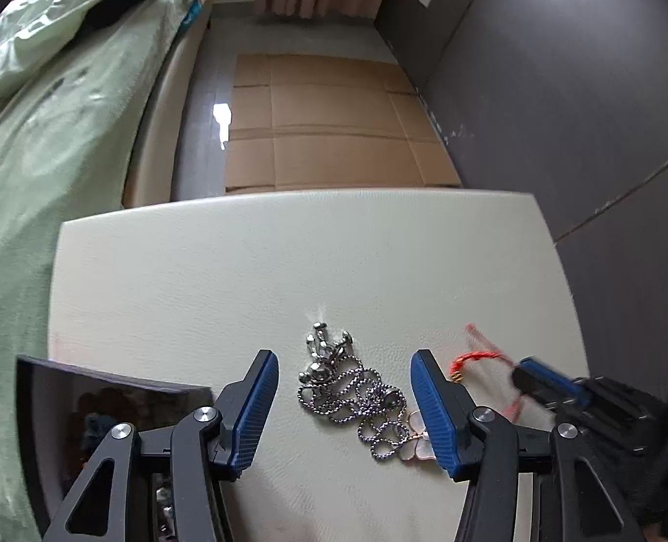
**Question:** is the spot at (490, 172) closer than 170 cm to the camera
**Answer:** Yes.

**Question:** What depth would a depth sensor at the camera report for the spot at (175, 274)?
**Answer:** 17.2 cm.

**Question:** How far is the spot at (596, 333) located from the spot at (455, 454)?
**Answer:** 65.5 cm.

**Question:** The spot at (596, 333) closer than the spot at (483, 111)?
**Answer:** Yes.

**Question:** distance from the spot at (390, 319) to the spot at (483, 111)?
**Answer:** 80.7 cm.

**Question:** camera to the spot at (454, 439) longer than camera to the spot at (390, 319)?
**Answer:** No.

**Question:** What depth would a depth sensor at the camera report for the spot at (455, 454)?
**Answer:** 6.0 cm.

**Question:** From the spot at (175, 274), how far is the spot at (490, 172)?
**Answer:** 82.2 cm.

